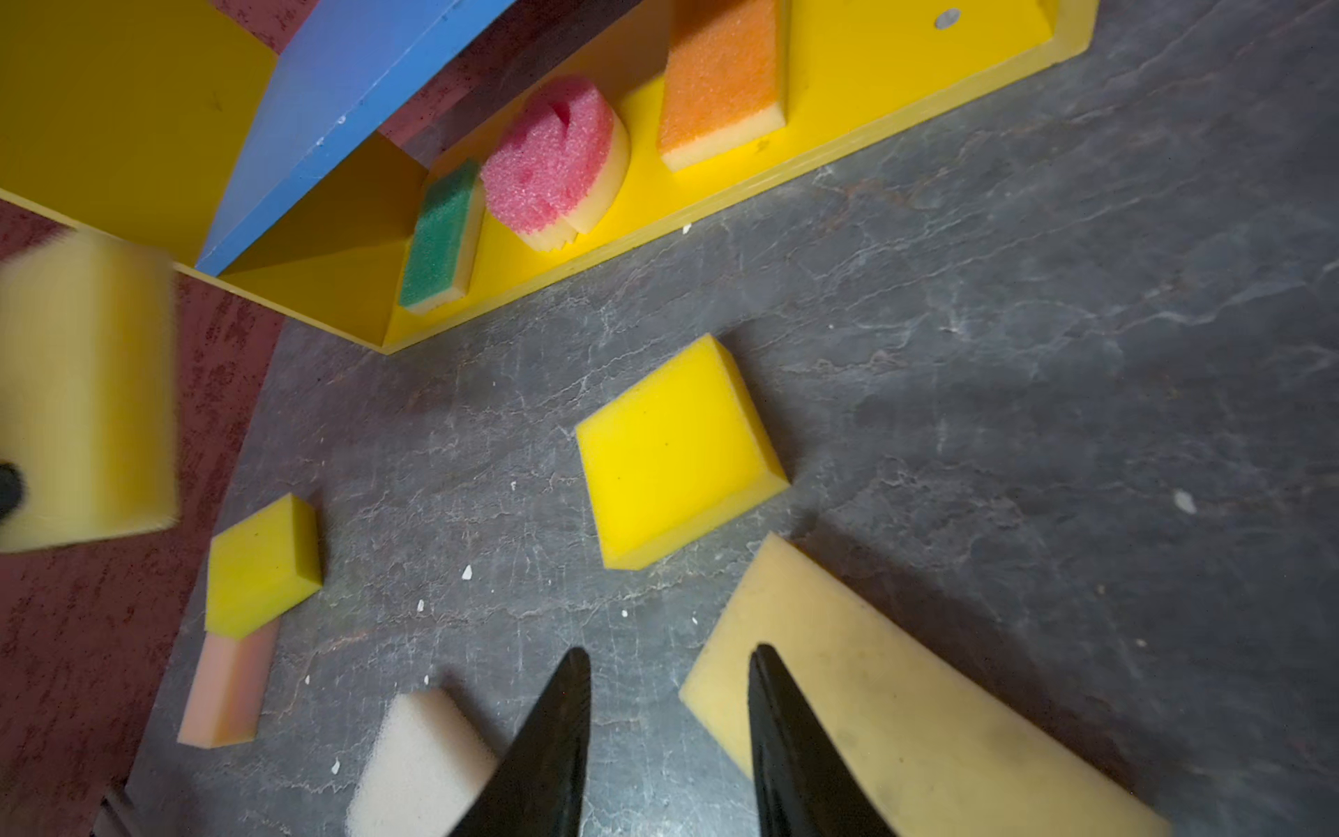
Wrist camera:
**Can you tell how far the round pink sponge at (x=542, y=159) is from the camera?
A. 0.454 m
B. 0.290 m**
B. 0.290 m

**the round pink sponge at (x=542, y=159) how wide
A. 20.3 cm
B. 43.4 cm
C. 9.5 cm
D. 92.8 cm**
C. 9.5 cm

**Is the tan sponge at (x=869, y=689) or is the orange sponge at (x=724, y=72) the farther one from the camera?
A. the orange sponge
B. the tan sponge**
A. the orange sponge

